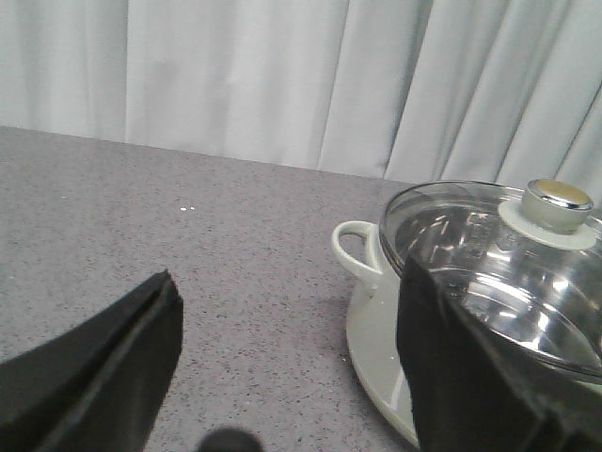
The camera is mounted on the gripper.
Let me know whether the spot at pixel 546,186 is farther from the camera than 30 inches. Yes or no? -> no
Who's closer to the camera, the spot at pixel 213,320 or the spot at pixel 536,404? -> spot at pixel 536,404
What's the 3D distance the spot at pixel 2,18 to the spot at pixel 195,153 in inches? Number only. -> 13.0
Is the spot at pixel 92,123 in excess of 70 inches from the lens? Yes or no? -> no
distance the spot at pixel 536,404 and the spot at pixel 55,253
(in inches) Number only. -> 20.8
